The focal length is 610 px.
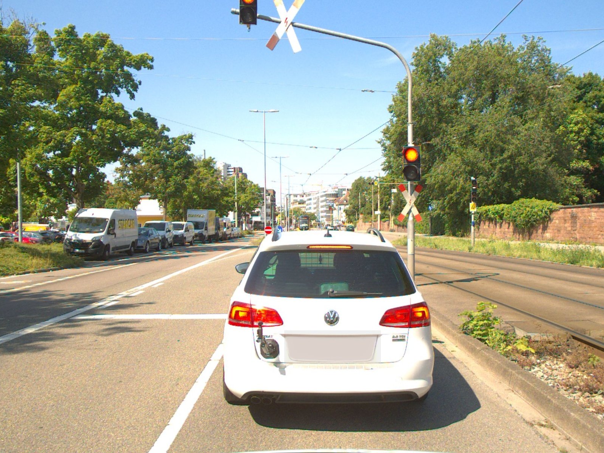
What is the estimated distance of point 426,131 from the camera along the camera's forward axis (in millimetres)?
60032

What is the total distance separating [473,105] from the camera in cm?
5292

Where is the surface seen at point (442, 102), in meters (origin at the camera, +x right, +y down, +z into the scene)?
(12.71, -10.76, 54.90)

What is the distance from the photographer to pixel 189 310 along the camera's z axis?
10997 millimetres

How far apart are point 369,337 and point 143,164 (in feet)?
144

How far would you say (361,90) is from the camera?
68.3 ft

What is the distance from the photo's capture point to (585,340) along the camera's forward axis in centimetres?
752

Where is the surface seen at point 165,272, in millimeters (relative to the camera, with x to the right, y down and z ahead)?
(-4451, 1446, 20078)

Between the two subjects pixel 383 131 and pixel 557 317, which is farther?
pixel 383 131

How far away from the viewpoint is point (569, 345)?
7.28 metres

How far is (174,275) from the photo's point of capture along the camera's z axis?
1872 cm

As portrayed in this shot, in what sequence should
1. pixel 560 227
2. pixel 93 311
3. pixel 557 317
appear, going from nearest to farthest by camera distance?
1. pixel 557 317
2. pixel 93 311
3. pixel 560 227

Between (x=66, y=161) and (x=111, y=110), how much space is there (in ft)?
12.4

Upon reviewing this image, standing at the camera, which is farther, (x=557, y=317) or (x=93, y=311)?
(x=93, y=311)

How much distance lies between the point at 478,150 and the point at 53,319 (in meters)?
48.3

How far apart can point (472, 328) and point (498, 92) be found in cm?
5229

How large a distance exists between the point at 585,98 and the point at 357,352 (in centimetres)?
8435

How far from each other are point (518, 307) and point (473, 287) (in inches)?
122

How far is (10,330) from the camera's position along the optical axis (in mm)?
8997

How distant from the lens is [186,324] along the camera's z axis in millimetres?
9469

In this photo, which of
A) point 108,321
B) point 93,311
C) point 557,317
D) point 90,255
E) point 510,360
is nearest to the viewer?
point 510,360

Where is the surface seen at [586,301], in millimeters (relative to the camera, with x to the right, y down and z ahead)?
(4977, 1257, 10545)

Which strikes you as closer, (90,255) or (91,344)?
(91,344)
